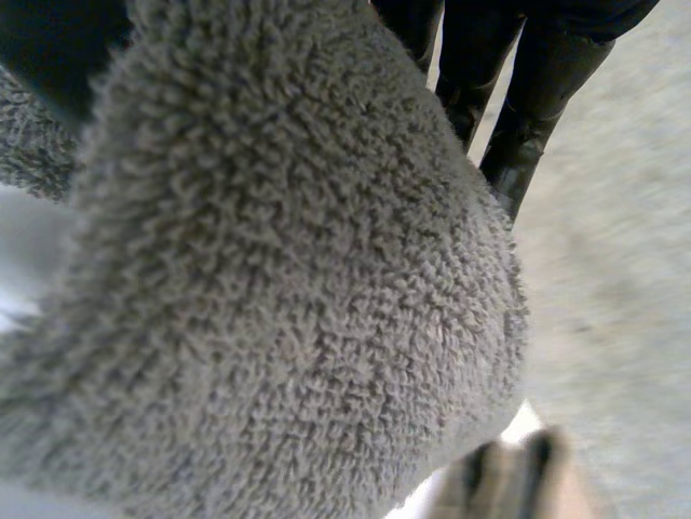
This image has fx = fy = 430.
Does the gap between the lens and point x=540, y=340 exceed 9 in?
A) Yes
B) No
A
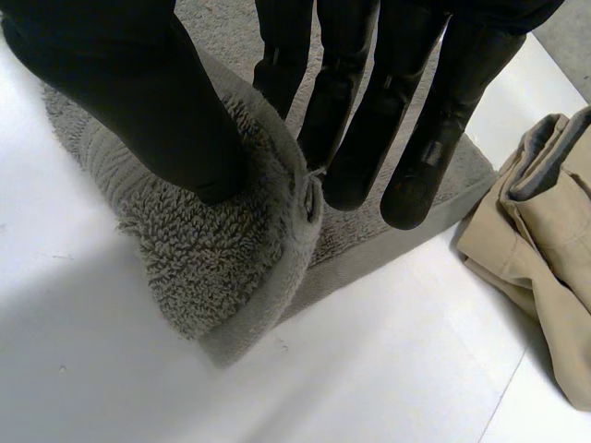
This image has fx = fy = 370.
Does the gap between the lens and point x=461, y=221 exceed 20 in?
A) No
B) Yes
A
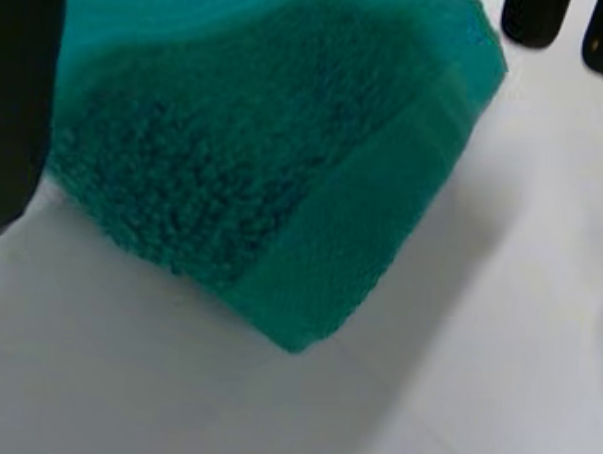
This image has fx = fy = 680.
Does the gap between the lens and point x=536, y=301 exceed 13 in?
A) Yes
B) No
B
